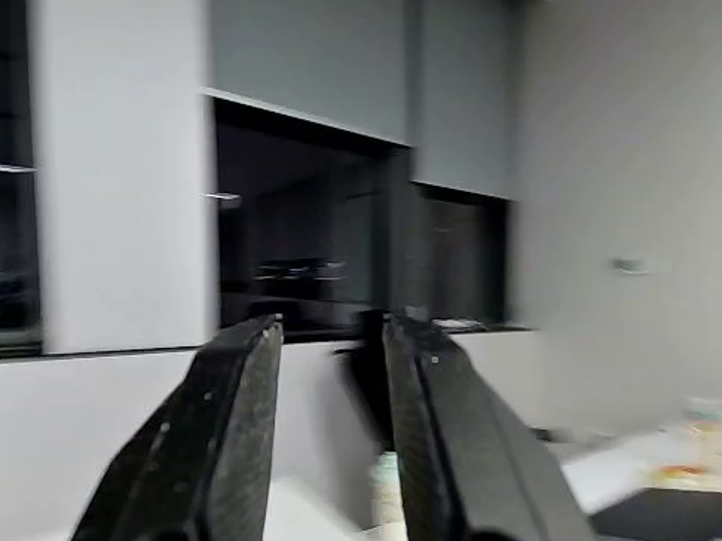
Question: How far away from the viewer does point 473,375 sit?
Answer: 0.070 m.

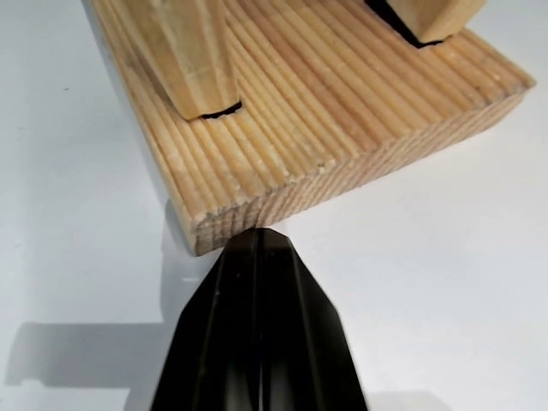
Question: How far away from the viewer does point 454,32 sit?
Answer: 0.112 m.

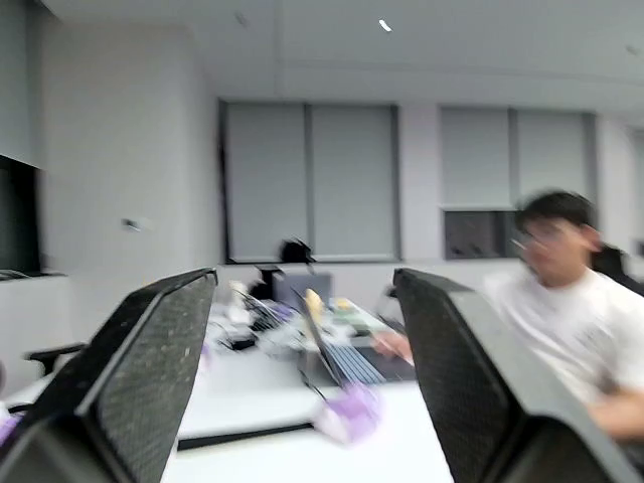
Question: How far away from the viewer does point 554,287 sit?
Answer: 0.895 m.

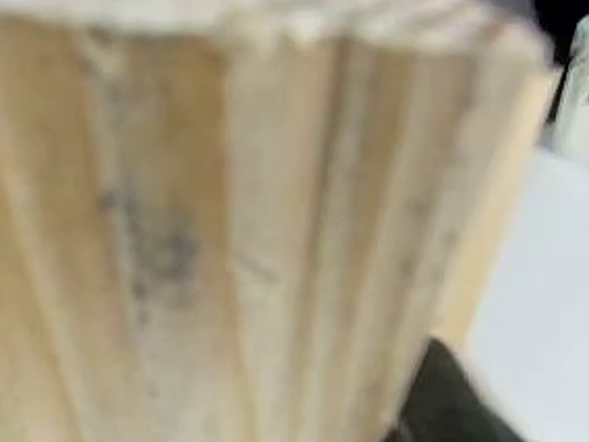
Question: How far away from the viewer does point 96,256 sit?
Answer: 0.055 m.

